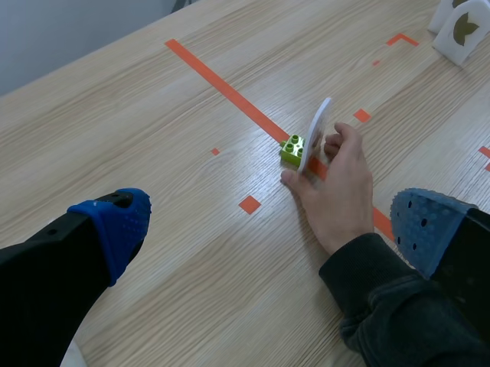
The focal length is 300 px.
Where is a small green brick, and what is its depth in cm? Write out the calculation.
Location: (292, 149)
Opposite edges: (288, 162), (293, 135)
Span in the image = sqrt((293 - 288)**2 + (162 - 135)**2) = 27 px
Actual span ~ 3.6 cm
Distance = focal length * actual span / span in the image = 300 * 3.6 / 27 = 40.0 cm
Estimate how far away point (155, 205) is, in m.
0.36
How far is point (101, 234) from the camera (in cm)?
8.9
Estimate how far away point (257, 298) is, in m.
0.32
